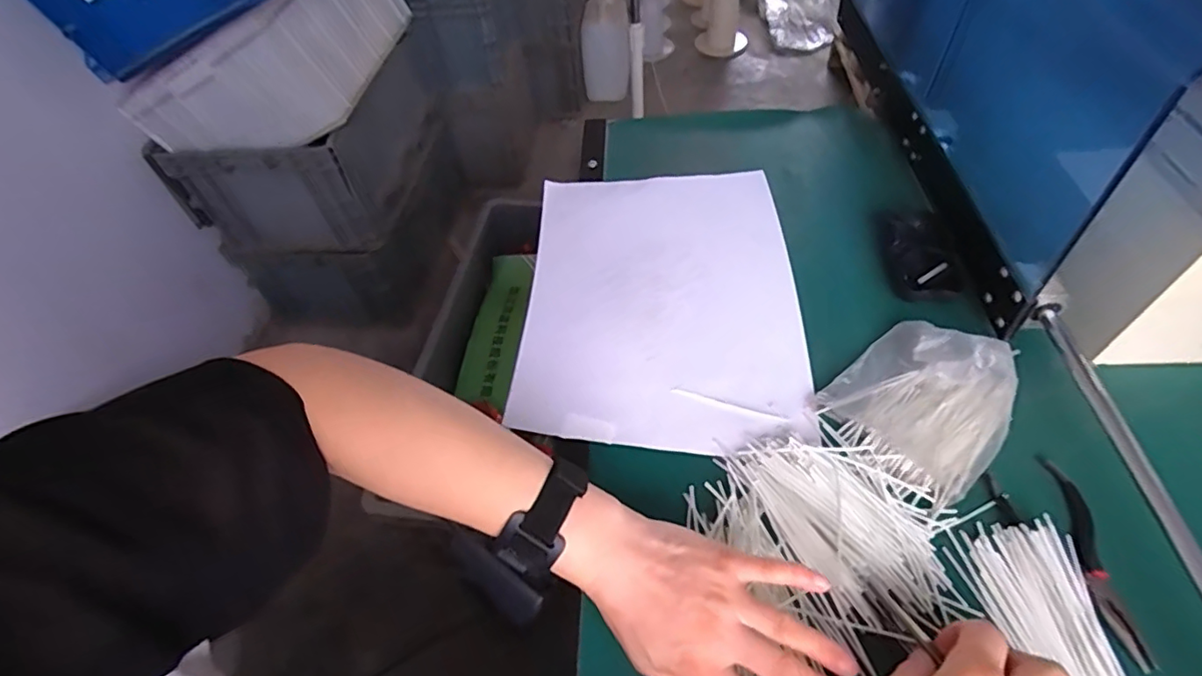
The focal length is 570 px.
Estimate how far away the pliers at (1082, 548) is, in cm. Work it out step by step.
Edge pixels: (980, 478), (1152, 658)
Physical span parallel to the image plane ~ 16.1 cm
Span in the image = sqrt((1152 - 980)**2 + (658 - 478)**2) = 249 px
Depth = focal length * physical span / span in the image = 570 * 16.1 / 249 = 36.9 cm
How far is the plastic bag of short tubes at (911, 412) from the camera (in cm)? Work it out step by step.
Edge pixels: (871, 344), (998, 452)
Physical span parallel to the image plane ~ 12.8 cm
Span in the image = sqrt((998 - 871)**2 + (452 - 344)**2) = 167 px
Depth = focal length * physical span / span in the image = 570 * 12.8 / 167 = 43.7 cm
